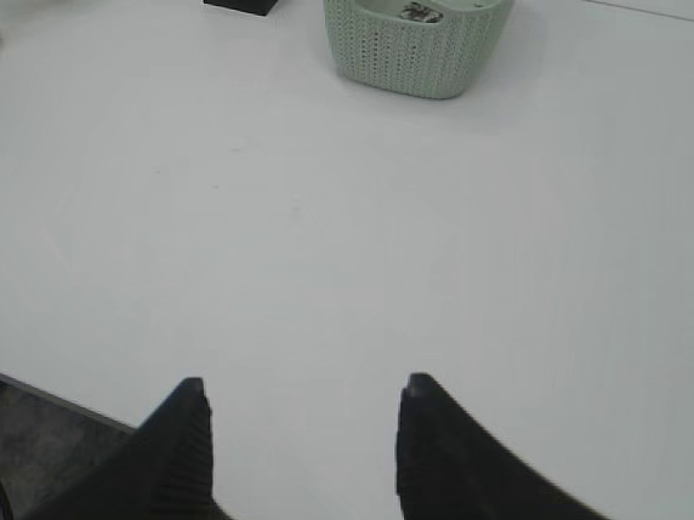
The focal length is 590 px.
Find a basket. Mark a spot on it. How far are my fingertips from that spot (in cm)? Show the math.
Where the fingertips would meet: at (302, 393), depth: about 12.1 cm
Basket: at (431, 57), depth: about 47.7 cm
Ahead = object depth - fingertip depth = 47.7 - 12.1 = 35.6 cm
Right of the fingertips: about 9.9 cm
Down from the fingertips: about -19.4 cm
Total distance = sqrt(ahead^2 + right^2 + down^2) = sqrt(35.6^2 + 9.9^2 + (-19.4)^2) = 41.7 cm
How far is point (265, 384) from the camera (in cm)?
36.0
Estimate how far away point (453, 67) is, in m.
0.483
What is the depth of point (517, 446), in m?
0.336
